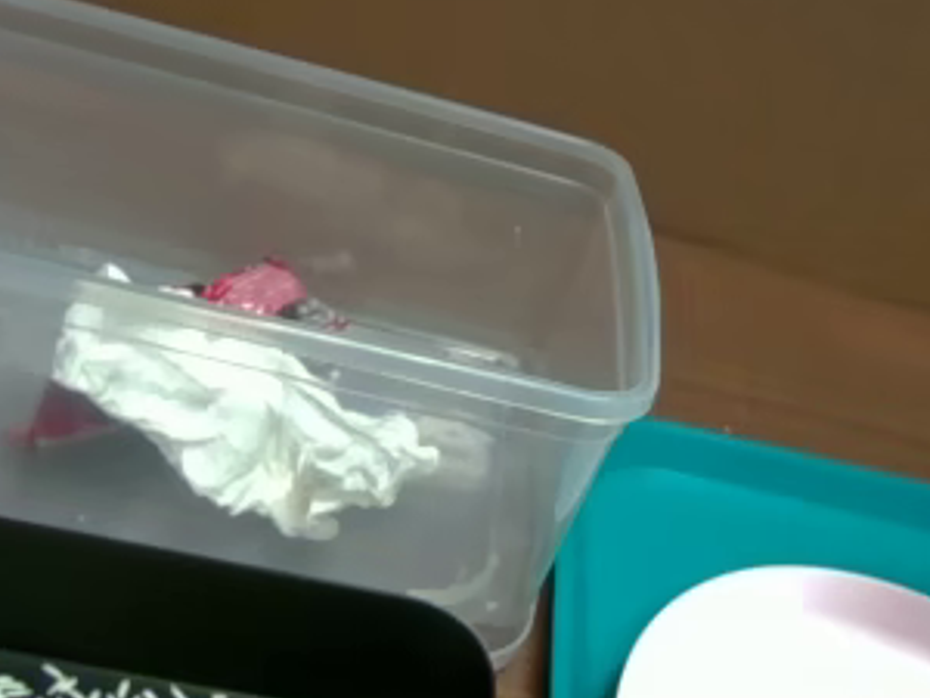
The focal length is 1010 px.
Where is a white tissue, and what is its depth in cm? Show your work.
Position in the image: (289, 457)
Edge pixels: (66, 331), (390, 501)
Size in the image = sqrt((390 - 66)**2 + (501 - 331)**2) = 366 px
Real size ~ 9.2 cm
Distance = focal length * real size / size in the image = 1010 * 9.2 / 366 = 25.4 cm
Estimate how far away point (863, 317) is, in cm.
58.8
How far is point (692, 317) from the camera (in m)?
0.535
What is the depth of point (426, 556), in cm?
29.2
